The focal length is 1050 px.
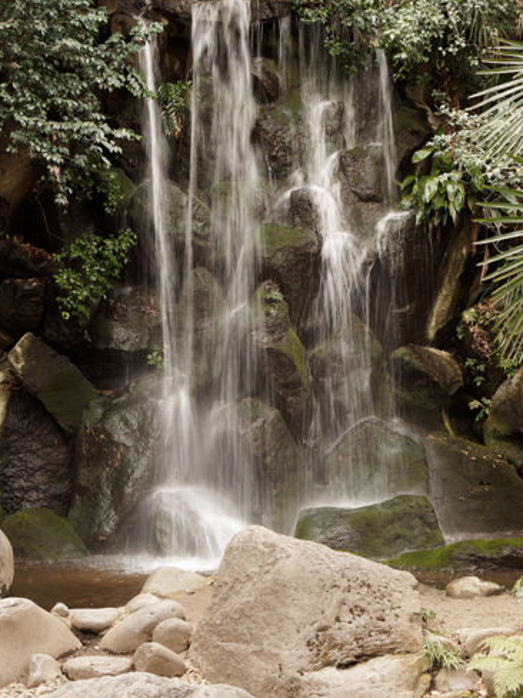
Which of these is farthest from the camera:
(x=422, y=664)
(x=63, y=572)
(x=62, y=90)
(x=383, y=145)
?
(x=383, y=145)

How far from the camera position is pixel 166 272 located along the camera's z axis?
16.0 metres

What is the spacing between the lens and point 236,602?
686 cm

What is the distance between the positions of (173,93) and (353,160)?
9.74 ft

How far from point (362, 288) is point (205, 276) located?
7.84 ft

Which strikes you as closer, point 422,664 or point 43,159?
point 422,664

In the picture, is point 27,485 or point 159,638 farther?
point 27,485

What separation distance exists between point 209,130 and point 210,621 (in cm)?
1098

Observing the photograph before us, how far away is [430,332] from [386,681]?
10.2 metres

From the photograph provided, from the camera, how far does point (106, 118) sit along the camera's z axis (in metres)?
15.4

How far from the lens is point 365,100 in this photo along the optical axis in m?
17.4

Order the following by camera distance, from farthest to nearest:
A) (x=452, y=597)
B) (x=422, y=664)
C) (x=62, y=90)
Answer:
(x=62, y=90), (x=452, y=597), (x=422, y=664)

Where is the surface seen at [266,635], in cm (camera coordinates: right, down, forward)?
(3, 185, 670)

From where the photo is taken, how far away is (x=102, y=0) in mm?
16306

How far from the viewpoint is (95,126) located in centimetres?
1400

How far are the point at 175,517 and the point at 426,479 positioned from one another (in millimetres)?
3448

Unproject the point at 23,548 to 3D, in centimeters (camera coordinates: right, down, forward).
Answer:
(-300, 252, 1320)

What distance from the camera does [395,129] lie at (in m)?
17.2

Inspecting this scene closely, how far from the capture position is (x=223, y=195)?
1633 centimetres

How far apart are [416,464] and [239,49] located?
7.35 metres

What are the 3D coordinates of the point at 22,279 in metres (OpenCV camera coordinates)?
(-3.60, -1.03, 15.97)

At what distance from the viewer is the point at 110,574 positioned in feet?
38.6

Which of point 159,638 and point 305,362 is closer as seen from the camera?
point 159,638
